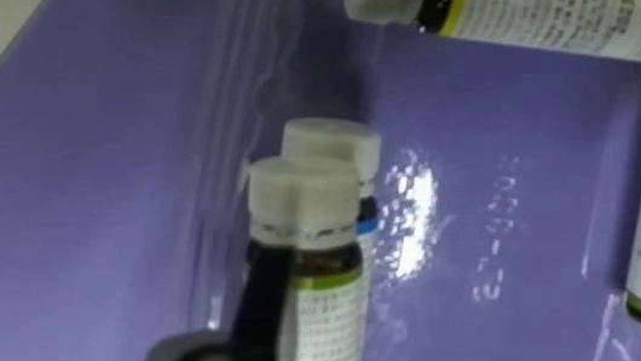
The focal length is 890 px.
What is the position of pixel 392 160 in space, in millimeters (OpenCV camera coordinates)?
(18, -5, 214)

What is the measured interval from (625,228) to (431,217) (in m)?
0.053

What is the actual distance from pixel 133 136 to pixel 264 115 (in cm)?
3.0

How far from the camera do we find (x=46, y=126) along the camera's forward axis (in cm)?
20.2

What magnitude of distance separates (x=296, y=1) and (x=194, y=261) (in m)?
0.066

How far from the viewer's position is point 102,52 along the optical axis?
0.200 m

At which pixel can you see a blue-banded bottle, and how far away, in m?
(333, 141), 0.194 m

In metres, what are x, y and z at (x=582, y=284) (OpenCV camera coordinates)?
(0.069, 0.027, 0.230)

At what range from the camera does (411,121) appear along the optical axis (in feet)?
0.697

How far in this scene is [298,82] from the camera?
20.7 cm

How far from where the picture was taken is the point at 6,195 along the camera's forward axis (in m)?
0.205

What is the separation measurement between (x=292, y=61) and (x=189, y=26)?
0.024 meters

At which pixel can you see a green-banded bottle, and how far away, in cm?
(330, 331), 19.5 cm

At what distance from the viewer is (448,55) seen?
21.0cm

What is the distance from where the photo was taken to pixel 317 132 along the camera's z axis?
0.640 ft

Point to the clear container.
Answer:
(494, 228)

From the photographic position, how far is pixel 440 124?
213 millimetres
